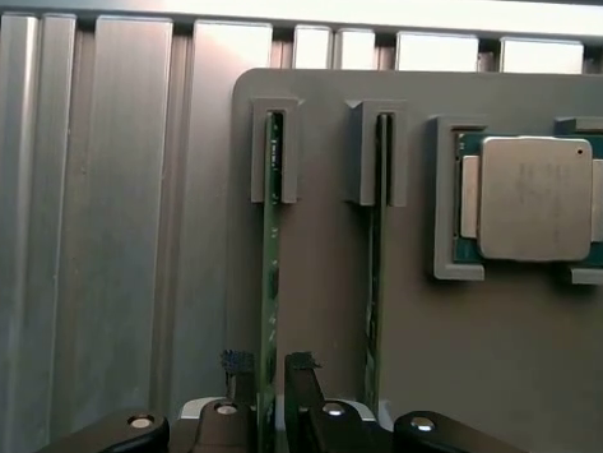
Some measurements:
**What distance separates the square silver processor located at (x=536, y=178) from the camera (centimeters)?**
I'd estimate 17.1 centimeters.

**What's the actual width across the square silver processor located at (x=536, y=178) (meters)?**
I'd estimate 0.038 meters.

